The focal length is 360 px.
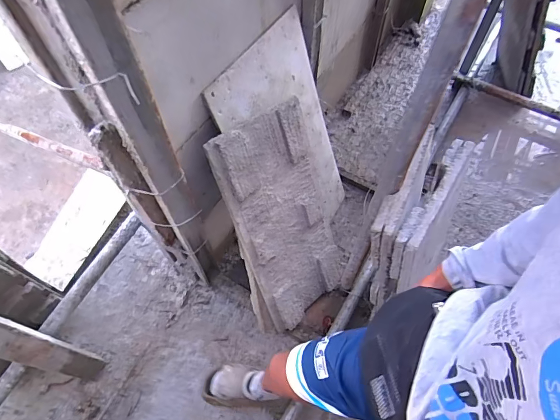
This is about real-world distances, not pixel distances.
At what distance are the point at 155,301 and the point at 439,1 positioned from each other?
2.471 meters

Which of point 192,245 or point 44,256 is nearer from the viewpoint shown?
point 192,245

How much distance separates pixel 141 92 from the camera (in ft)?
2.282

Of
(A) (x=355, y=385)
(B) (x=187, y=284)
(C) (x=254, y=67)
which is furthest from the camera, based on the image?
(B) (x=187, y=284)

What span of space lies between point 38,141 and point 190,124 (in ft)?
2.972

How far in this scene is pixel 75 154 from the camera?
132.8 centimetres

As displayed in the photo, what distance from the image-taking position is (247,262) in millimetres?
1157

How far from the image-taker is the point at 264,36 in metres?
0.981

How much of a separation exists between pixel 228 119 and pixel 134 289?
86.4cm

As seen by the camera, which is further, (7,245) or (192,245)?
(7,245)

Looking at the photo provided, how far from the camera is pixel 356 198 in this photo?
1638 millimetres

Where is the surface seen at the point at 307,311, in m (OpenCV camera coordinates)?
(0.102, 0.380, 1.353)

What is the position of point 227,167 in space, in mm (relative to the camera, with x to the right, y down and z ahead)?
(-137, -112, 953)

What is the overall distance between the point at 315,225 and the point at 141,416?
0.875 meters

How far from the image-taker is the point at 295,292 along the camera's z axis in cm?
127.0

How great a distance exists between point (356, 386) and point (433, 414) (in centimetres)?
22.6

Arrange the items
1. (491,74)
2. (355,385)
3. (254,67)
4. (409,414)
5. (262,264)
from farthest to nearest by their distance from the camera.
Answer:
(491,74), (262,264), (254,67), (355,385), (409,414)

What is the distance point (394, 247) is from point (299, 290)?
58.6 centimetres

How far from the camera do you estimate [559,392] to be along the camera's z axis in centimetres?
25.9

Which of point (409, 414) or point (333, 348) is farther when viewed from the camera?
point (333, 348)

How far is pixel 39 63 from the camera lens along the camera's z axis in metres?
0.656

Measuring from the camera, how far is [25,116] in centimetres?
191.7

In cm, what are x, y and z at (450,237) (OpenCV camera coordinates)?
(71.6, 11.7, 152.8)
